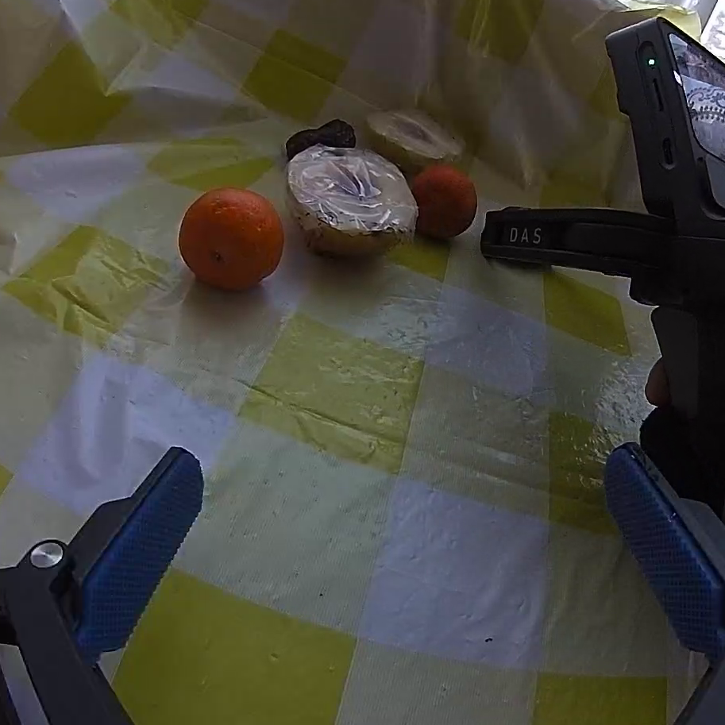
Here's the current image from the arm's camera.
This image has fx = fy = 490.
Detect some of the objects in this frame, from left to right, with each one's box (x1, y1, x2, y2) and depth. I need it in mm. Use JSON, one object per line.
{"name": "reddish-brown round fruit", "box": [178, 188, 284, 291], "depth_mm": 172}
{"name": "dark dried fruit", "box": [285, 119, 357, 161], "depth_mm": 271}
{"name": "plastic-wrapped cut fruit", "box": [287, 145, 418, 256], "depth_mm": 212}
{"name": "plastic-wrapped cut fruit", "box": [363, 110, 465, 177], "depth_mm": 295}
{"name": "reddish-brown round fruit", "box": [411, 164, 477, 239], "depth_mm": 253}

